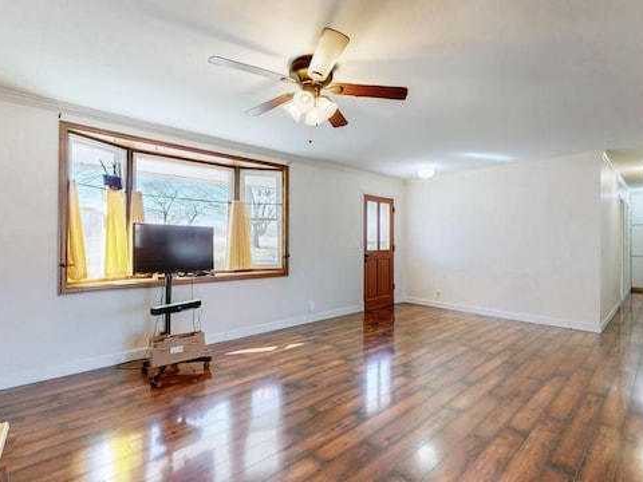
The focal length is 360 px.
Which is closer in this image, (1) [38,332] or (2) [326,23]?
(2) [326,23]

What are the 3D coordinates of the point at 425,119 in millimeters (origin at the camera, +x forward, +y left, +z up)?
(3569, -1051, 1219)

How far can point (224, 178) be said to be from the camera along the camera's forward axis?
471 centimetres

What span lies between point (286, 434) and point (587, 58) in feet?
10.4

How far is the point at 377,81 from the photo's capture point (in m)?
2.73

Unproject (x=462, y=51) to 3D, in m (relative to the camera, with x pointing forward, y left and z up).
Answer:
(2.28, -0.92, 1.23)

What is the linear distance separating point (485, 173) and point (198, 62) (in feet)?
16.1

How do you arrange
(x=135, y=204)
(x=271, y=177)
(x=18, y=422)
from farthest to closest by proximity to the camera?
(x=271, y=177) → (x=135, y=204) → (x=18, y=422)

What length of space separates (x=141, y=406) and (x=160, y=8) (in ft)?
8.73

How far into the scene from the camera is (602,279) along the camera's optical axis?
4.79 metres

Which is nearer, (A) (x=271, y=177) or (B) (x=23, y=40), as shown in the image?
(B) (x=23, y=40)

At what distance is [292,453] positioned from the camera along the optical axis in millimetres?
2117

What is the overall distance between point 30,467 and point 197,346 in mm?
1564

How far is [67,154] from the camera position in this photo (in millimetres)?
3437

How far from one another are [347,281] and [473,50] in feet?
13.9

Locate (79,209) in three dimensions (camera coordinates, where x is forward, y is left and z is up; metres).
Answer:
(3.51, 2.29, 0.30)

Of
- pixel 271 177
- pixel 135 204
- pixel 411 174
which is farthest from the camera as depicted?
pixel 411 174

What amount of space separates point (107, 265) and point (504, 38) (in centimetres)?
387

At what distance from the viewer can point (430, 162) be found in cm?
550

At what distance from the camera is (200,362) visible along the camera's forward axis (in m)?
3.70

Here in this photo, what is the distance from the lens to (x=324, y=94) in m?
2.91

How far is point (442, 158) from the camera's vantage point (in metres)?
5.25

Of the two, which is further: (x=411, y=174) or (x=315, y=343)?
(x=411, y=174)
